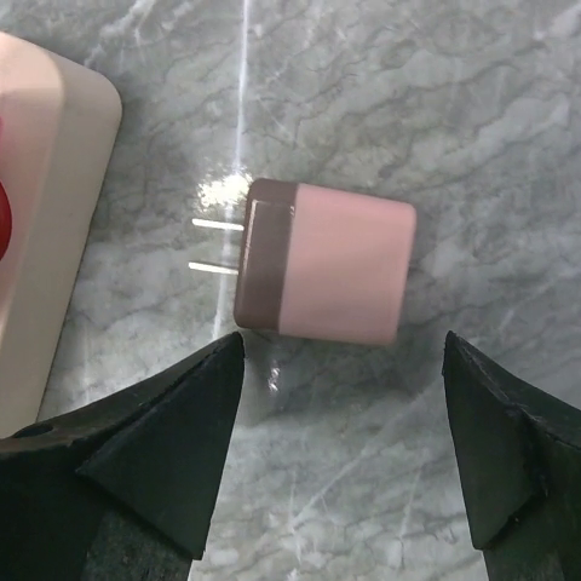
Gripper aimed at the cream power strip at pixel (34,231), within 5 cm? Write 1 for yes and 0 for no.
0
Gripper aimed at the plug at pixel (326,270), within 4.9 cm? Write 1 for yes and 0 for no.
1
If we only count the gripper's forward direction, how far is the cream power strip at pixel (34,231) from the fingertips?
0.9 cm
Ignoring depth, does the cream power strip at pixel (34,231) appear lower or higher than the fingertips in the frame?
higher
